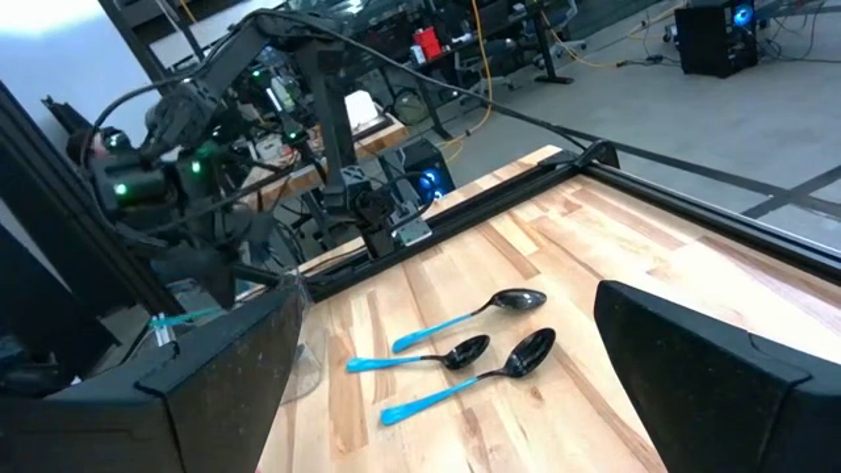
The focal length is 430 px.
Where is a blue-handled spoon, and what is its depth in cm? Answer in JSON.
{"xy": [530, 352], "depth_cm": 43.3}
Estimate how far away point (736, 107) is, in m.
2.707
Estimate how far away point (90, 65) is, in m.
2.404
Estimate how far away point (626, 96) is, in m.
3.619
